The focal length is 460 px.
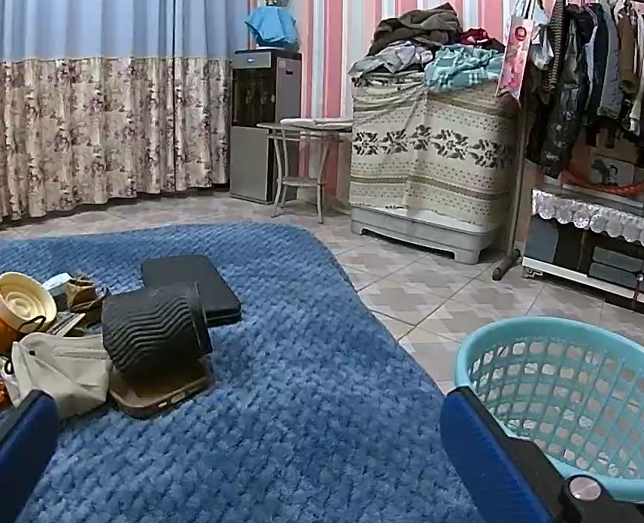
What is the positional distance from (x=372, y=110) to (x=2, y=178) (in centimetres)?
201.2

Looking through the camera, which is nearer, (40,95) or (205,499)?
(205,499)

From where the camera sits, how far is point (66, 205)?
245.2cm

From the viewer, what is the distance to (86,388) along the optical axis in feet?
0.911

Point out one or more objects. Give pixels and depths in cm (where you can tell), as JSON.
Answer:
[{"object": "black case", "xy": [215, 293], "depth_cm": 44.0}, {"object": "light blue mesh basket", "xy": [584, 408]}, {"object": "black ribbed cup", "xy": [156, 329], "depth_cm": 30.6}]

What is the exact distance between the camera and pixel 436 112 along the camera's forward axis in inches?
79.71

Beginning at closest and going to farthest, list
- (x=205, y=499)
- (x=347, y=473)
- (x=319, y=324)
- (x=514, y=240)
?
(x=205, y=499)
(x=347, y=473)
(x=319, y=324)
(x=514, y=240)

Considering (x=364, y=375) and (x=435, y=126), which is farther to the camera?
(x=435, y=126)

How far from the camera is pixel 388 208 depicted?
7.520ft

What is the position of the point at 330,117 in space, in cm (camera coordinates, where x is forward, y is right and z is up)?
(284.0, 7.1, 90.3)

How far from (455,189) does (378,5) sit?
1312mm

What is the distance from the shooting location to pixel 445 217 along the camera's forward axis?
2138 millimetres

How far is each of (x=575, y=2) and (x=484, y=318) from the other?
149.3 centimetres

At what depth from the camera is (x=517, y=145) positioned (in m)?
2.072

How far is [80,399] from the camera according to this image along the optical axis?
0.883 feet

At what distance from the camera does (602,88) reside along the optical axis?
147.9cm

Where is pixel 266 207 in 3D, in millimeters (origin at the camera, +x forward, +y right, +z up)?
(2894, -345, 341)

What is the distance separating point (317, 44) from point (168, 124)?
1124mm
